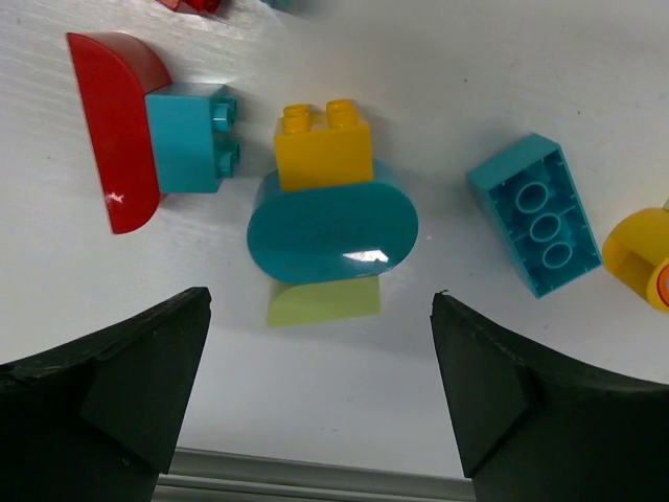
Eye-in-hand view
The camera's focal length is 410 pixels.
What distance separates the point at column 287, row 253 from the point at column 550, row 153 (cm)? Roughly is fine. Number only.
11
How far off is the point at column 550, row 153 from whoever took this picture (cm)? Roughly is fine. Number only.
15
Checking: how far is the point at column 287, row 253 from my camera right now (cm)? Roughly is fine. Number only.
15
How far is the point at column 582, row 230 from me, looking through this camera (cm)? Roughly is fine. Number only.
17
